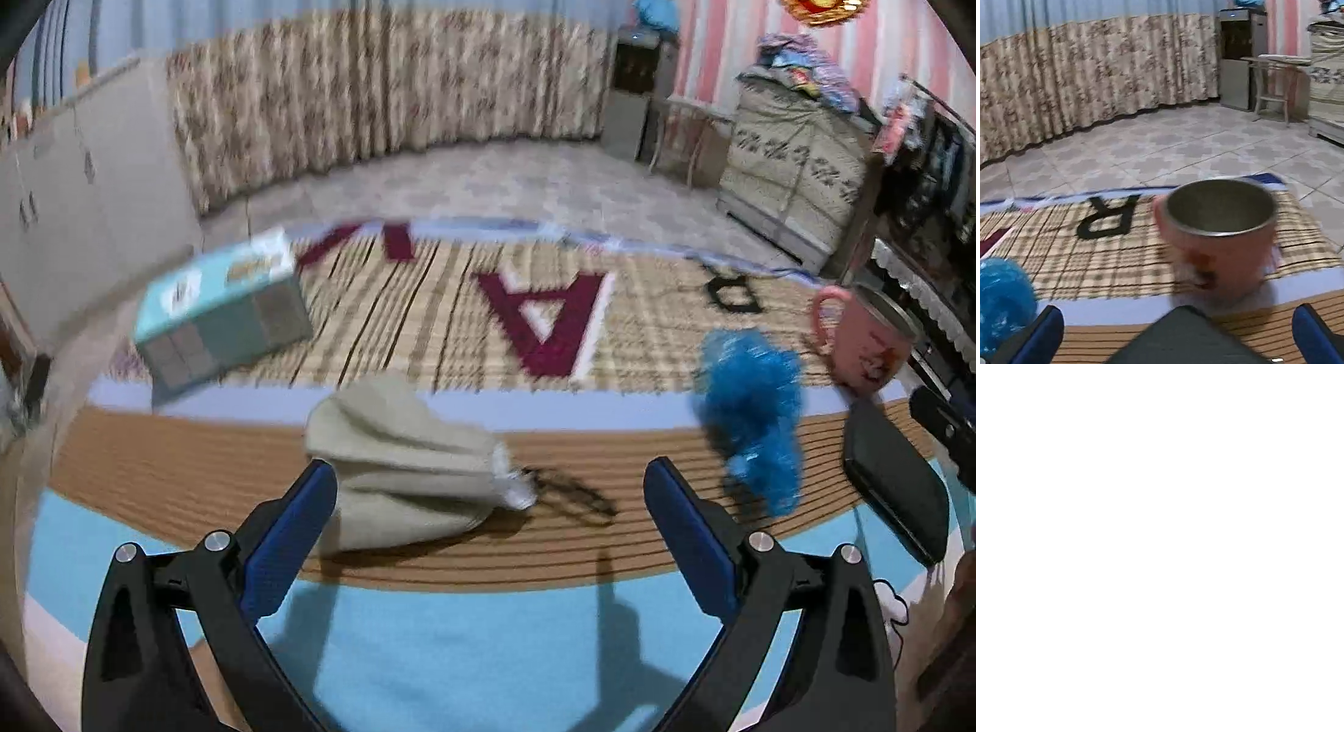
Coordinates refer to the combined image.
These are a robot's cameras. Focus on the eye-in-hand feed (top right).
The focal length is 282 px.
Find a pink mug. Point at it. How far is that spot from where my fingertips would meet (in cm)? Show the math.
Where the fingertips would meet: pixel (1178, 300), depth ≈ 12.9 cm
Pink mug: pixel (1217, 239), depth ≈ 15.8 cm
Ahead = object depth - fingertip depth = 15.8 - 12.9 = 2.9 cm
Right of the fingertips ≈ 2.2 cm
Down from the fingertips ≈ -2.7 cm
Total distance = √(ahead² + right² + down²) = √(2.9² + 2.2² + (-2.7)²) = 4.5 cm
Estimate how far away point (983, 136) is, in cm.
172.5
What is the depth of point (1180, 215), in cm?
20.2
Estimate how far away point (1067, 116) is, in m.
2.100
